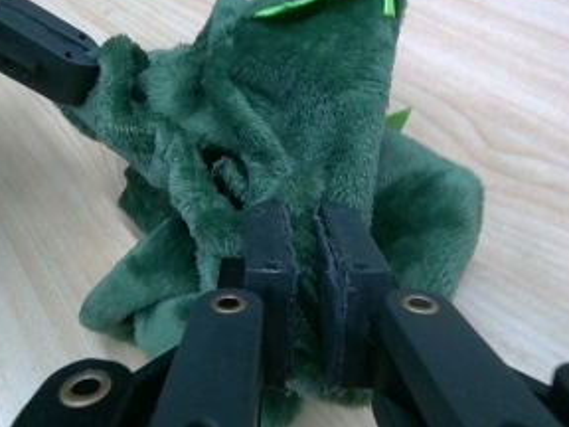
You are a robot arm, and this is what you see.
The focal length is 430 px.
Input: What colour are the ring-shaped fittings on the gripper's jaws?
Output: They are a brassy gold colour.
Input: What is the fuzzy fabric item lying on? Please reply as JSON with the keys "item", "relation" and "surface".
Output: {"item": "fuzzy fabric item", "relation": "on", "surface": "light wood-grain surface"}
Input: I'm trying to tell which is farther from the camera, the spot at (404,315) or the spot at (384,38). Return JSON.
Output: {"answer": "spot at (384,38)"}
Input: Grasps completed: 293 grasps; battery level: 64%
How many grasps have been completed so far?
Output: So far, 293 grasps have been completed.
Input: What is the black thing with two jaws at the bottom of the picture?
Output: It is a robotic or hand-held gripper.
